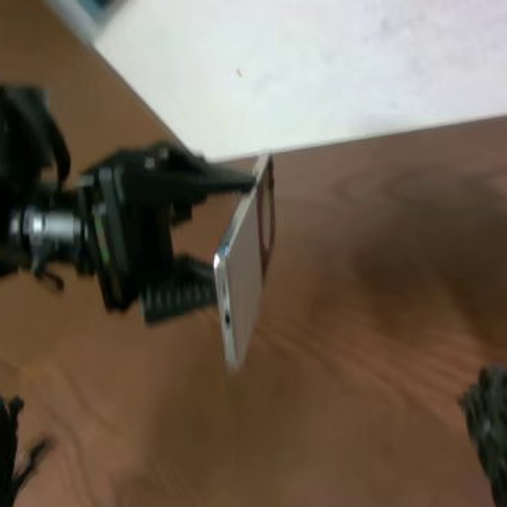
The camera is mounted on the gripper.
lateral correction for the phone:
right
